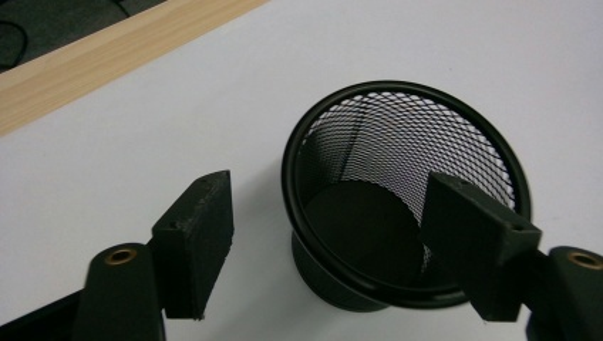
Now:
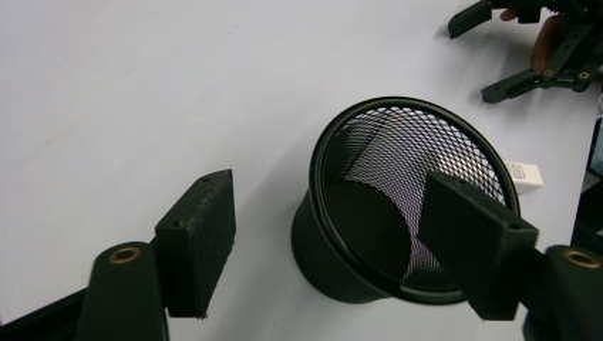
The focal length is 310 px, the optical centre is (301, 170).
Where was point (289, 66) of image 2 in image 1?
[508, 119]
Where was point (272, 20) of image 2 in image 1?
[487, 67]
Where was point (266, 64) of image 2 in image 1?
[483, 114]
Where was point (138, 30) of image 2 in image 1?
[356, 63]
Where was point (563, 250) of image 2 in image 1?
on the gripper
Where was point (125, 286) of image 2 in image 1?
on the gripper
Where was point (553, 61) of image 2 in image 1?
out of view
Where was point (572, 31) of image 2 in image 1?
out of view
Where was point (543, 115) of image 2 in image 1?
out of view
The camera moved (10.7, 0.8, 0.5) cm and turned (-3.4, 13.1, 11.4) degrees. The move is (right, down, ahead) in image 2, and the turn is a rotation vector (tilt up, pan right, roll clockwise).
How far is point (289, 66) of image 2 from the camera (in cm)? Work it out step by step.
Same point in image 1: (508, 119)
Lens distortion: small
Without the rotation = (508, 119) rotated by (3.4, -13.1, -11.4) degrees = (406, 77)
Parallax in x = 406 - 289 = 117 px
Pixels from centre = 406 - 301 = 105 px
Depth = (focal length * move right - pixels from centre * move ahead) / parallax = (310 * 10.7 - 105 * 0.5) / 117 = (3317 - 52.5) / 117 = 3264.5 / 117 = 27.9 cm
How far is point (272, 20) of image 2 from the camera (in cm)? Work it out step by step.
Same point in image 1: (487, 67)
Lens distortion: small
Without the rotation = (487, 67) rotated by (3.4, -13.1, -11.4) degrees = (381, 31)
Parallax in x = 381 - 272 = 109 px
Pixels from centre = 381 - 301 = 80 px
Depth = (focal length * move right - pixels from centre * move ahead) / parallax = (310 * 10.7 - 80 * 0.5) / 109 = (3317 - 40) / 109 = 3277 / 109 = 30.1 cm
